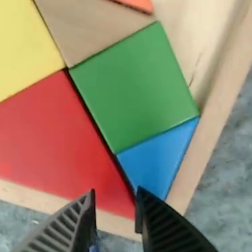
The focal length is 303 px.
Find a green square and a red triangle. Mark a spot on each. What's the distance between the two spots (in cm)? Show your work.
Green square: at (132, 87), depth ≈ 10.8 cm
Red triangle: at (29, 144), depth ≈ 11.7 cm
Gap in the image plane ≈ 4.4 cm
Depth gap = 11.7 - 10.8 = 0.9 cm
Distance = √(gap in the image plane² + depth gap²) = √(4.4² + 0.9²) = 4.5 cm
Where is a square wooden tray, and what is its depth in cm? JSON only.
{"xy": [225, 110], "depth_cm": 11.0}
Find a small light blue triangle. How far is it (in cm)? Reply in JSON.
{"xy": [159, 158], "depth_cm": 11.6}
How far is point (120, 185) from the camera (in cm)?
12.1
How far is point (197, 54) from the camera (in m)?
0.111
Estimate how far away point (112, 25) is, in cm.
10.2
